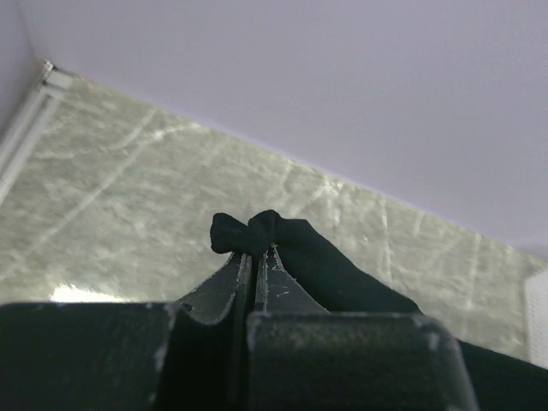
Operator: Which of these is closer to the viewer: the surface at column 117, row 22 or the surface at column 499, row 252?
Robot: surface at column 117, row 22
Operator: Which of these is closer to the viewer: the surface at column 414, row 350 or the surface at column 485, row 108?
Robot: surface at column 414, row 350
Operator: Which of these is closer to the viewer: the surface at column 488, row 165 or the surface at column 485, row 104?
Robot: surface at column 485, row 104
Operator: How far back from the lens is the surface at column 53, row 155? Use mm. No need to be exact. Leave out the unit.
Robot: 428
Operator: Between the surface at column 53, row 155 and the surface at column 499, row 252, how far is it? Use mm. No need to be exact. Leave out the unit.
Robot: 815
